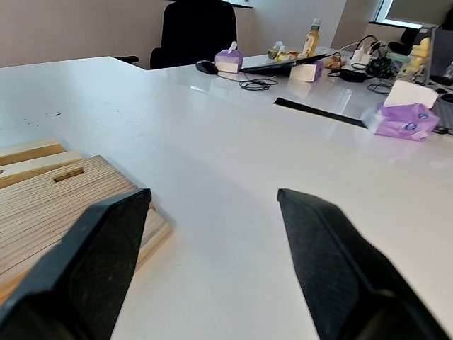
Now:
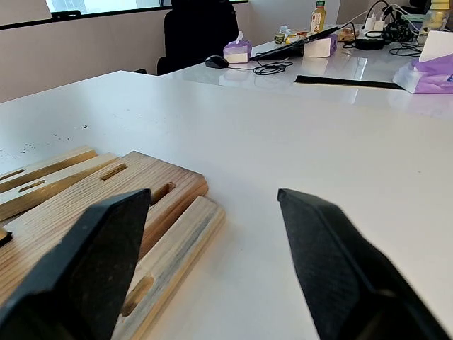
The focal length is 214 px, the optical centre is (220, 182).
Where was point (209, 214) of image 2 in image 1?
[155, 229]
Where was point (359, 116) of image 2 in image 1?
[319, 149]
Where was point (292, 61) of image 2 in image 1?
[278, 80]
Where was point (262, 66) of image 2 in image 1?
[248, 81]
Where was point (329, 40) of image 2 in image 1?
[315, 66]
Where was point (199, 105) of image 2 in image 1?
[179, 110]
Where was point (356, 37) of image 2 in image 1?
[341, 66]
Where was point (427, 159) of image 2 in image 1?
[364, 200]
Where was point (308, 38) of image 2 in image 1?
[295, 62]
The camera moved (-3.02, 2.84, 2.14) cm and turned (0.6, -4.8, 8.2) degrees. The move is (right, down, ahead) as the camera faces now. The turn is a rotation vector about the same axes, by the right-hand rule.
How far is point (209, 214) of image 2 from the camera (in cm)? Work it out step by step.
Match in image 1: (155, 229)
Lens distortion: small
Corrected for the turn = (155, 229) rotated by (-0.6, 4.8, -8.2) degrees = (181, 238)
Parallax in x = 181 - 209 = -28 px
Pixels from centre = 181 - 220 = -39 px
Depth = (focal length * move right - pixels from centre * move ahead) / parallax = (214 * (-3.02) - (-39) * 2.14) / (-28) = (-646.28 - (-83.46)) / (-28) = -562.82 / (-28) = 20.1 cm
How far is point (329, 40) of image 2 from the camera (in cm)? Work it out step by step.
Match in image 1: (315, 66)
Lens distortion: small
Corrected for the turn = (315, 66) rotated by (-0.6, 4.8, -8.2) degrees = (318, 50)
Parallax in x = 318 - 329 = -11 px
Pixels from centre = 318 - 220 = 98 px
Depth = (focal length * move right - pixels from centre * move ahead) / parallax = (214 * (-3.02) - 98 * 2.14) / (-11) = (-646.28 - 209.72) / (-11) = -856 / (-11) = 77.8 cm
